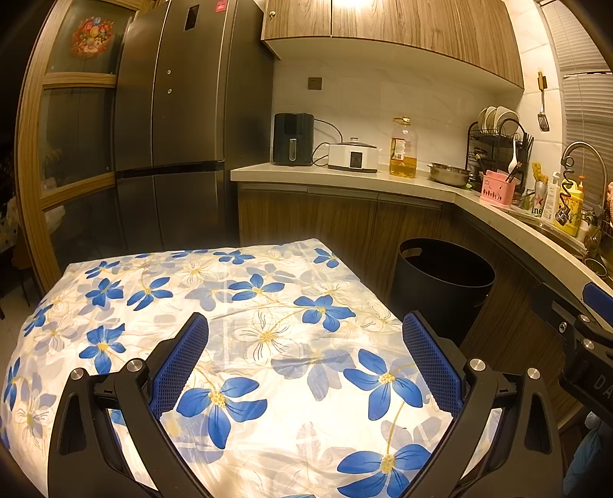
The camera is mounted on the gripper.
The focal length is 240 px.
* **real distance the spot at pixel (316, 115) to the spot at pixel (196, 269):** 125.7cm.
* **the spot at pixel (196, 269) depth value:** 46.5cm.
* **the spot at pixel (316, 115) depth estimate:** 130.9cm.
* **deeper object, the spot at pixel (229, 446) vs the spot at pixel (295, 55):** The spot at pixel (295, 55).
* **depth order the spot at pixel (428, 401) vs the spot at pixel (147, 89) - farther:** The spot at pixel (147, 89).
